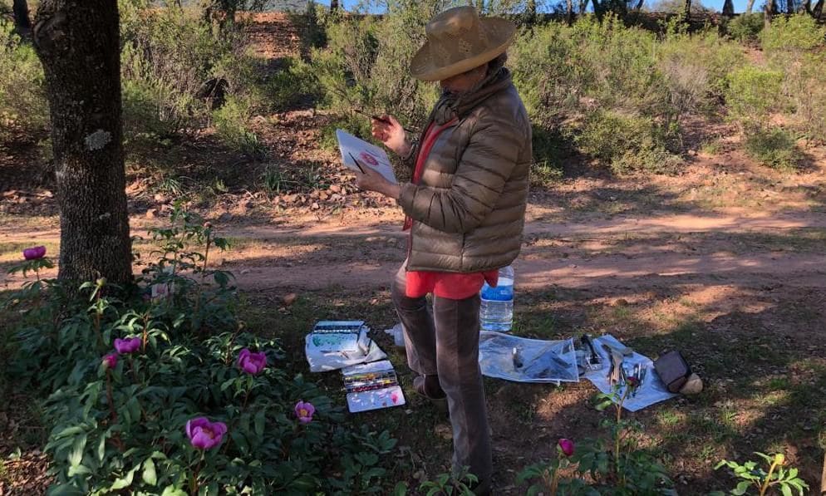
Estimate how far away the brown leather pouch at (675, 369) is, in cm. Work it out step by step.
Edge pixels: (659, 356), (679, 392)
Real size ≈ 22.5 cm
Apparent size = √((679 - 659)² + (392 - 356)²) = 41 px
Focal length ≈ 620 px
Depth = focal length · real size / apparent size = 620 · 22.5 / 41 = 340.2 cm
